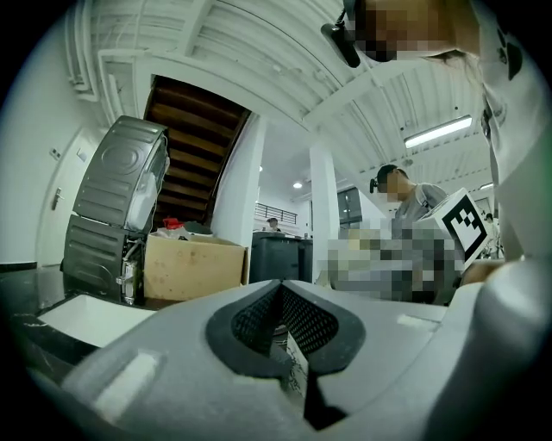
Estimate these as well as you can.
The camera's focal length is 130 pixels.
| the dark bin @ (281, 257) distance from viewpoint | 1.23m. |
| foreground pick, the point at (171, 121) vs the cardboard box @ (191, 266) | The cardboard box @ (191, 266). |
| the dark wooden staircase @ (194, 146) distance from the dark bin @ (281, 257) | 1.76m. |
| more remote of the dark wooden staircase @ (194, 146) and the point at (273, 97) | The dark wooden staircase @ (194, 146). |
